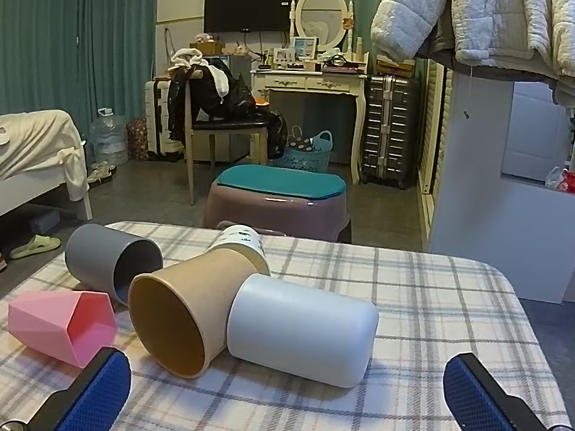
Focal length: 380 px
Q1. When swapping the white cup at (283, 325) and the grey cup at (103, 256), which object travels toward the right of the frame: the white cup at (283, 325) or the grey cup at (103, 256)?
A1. The grey cup

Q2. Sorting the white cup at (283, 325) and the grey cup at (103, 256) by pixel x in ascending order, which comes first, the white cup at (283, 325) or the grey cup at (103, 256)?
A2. The grey cup

